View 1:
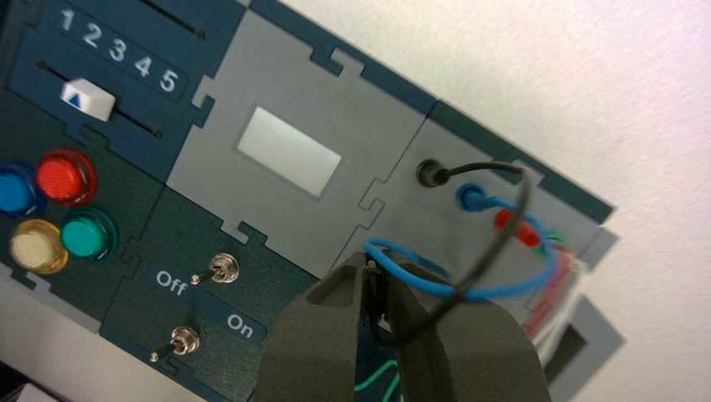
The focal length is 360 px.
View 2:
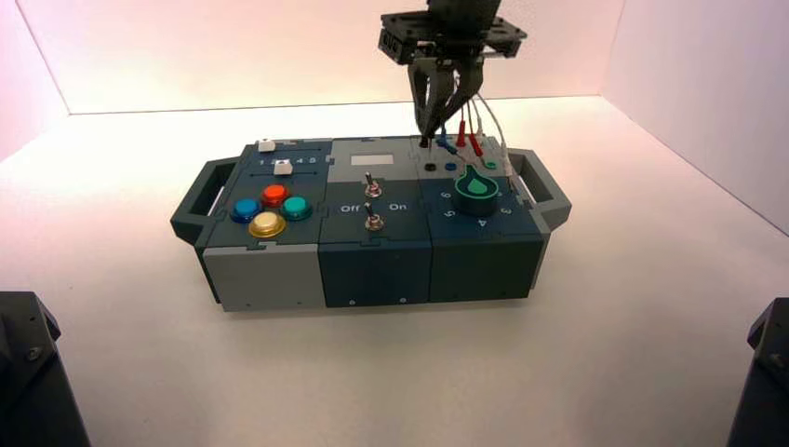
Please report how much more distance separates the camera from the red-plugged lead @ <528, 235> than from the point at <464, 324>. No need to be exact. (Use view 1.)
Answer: Roughly 0.10 metres.
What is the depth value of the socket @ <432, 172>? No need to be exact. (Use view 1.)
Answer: Around 0.17 metres.
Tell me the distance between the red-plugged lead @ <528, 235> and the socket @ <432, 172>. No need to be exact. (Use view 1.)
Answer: I get 0.06 metres.
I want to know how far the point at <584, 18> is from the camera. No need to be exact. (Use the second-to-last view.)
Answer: About 0.16 metres.
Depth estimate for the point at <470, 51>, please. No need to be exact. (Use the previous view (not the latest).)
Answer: The camera is 0.17 metres from the point at <470, 51>.
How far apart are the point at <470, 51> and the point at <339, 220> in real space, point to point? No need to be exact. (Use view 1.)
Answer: My estimate is 0.11 metres.
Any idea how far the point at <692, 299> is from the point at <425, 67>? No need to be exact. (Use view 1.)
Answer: Approximately 0.18 metres.
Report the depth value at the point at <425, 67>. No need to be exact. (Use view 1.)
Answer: Looks like 0.17 metres.
